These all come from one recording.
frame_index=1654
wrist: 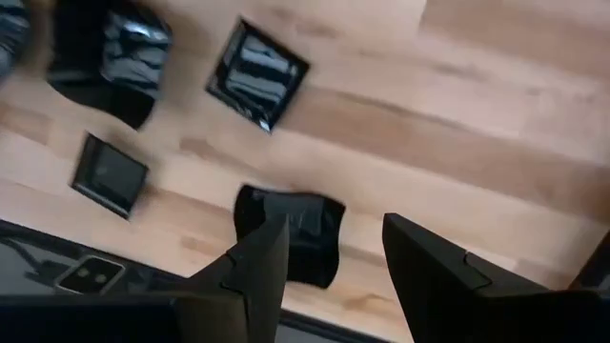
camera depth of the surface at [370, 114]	24 centimetres.
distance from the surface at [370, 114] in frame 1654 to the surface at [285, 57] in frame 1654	8 centimetres.
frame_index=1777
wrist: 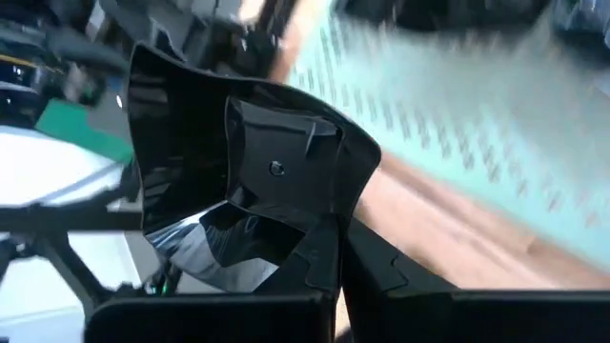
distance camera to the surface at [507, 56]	18 centimetres.
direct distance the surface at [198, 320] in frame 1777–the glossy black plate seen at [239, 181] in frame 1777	11 centimetres.
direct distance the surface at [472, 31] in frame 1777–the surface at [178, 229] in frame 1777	21 centimetres.
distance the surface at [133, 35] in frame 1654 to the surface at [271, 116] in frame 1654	12 centimetres.
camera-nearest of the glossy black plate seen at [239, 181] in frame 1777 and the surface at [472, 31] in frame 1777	The glossy black plate seen at [239, 181] in frame 1777.
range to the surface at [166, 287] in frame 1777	75 centimetres.
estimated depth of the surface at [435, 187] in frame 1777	35 centimetres.
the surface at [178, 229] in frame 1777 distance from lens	14 centimetres.
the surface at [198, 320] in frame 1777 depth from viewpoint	4 centimetres.
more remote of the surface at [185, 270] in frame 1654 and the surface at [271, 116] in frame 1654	The surface at [185, 270] in frame 1654.
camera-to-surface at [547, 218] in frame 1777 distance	16 centimetres.
